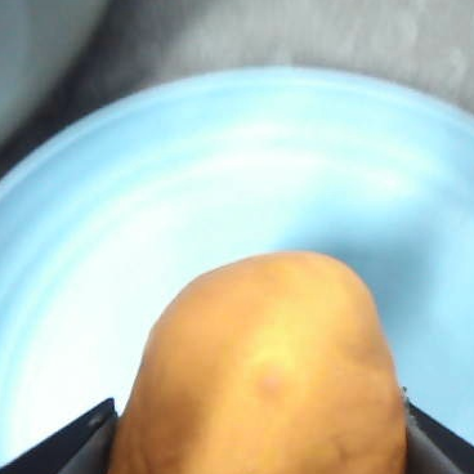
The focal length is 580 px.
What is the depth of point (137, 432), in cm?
9.8
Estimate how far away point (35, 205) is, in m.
0.163
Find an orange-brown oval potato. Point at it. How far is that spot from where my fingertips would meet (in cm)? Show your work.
Where the fingertips would meet: pixel (253, 414), depth ≈ 13.4 cm
Orange-brown oval potato: pixel (259, 448), depth ≈ 8.7 cm
Forward = object depth - fingertip depth = 8.7 - 13.4 = -4.7 cm
Right of the fingertips ≈ 0.1 cm
Down from the fingertips ≈ -0.4 cm
Total distance = √(forward² + right² + down²) = √((-4.7)² + 0.1² + (-0.4)²) = 4.7 cm
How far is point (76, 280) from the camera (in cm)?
17.1
